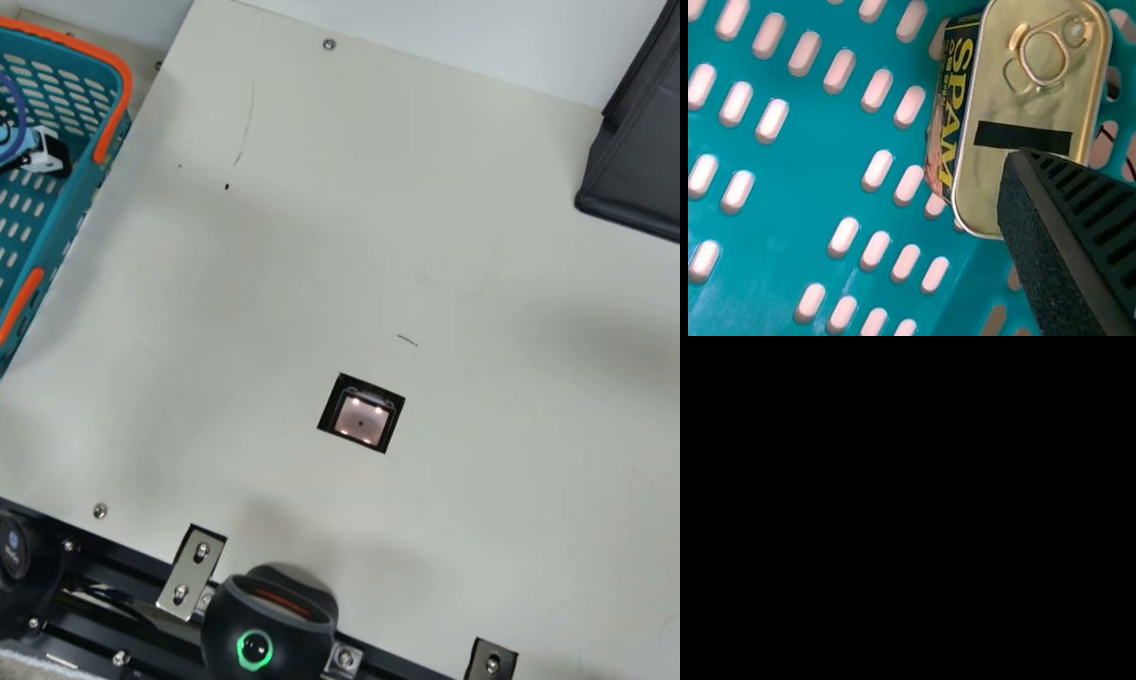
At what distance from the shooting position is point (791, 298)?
0.727 ft

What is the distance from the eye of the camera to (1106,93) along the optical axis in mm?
206

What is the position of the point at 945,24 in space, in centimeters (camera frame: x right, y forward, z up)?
(1.6, 21.2, 6.9)

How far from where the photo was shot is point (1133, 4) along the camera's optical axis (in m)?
0.170

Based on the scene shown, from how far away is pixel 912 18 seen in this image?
0.207 meters

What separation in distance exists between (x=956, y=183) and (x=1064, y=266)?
9.8cm

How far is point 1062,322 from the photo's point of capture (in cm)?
8.6

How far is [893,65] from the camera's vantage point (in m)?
0.210

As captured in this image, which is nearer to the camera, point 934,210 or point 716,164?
point 716,164

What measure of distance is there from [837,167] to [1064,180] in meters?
0.128

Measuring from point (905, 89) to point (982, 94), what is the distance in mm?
51

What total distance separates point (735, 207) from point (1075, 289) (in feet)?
0.547

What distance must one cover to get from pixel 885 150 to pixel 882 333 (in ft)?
0.314

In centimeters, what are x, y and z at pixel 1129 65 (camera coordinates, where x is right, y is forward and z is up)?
(9.1, 19.2, 4.3)

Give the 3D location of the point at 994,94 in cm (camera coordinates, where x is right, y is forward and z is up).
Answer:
(3.2, 17.6, 2.9)

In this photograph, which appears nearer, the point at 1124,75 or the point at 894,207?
the point at 1124,75

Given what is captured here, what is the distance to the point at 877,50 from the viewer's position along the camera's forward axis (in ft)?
0.676

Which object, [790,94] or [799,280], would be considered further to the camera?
[799,280]

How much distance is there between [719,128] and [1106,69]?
0.168 m

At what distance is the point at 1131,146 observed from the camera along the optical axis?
0.625 feet

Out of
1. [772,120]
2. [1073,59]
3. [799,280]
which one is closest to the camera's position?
[1073,59]

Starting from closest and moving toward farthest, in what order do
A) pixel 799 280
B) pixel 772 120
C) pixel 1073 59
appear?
pixel 1073 59, pixel 772 120, pixel 799 280

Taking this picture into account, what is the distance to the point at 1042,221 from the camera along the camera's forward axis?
3.66 inches
